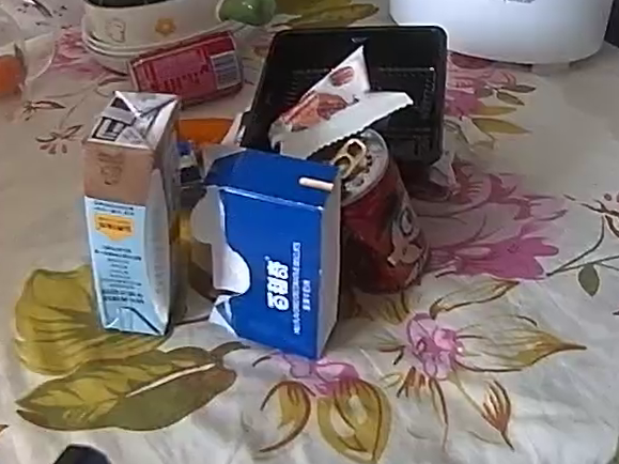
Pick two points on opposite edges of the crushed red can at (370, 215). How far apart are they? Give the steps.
Actual size ≈ 8.2 cm
Edge pixels: (342, 142), (399, 289)
Apparent size = √((399 − 342)² + (289 − 142)²) = 158 px
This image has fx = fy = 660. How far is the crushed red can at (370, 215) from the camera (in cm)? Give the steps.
Distance = focal length × actual size / apparent size = 660 × 8.2 / 158 = 34.3 cm
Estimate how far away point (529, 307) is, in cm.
35.0
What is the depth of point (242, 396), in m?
0.306
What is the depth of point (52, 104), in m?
0.501
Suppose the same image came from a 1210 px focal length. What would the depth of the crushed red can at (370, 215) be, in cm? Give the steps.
Distance = focal length × actual size / apparent size = 1210 × 8.2 / 158 = 62.8 cm
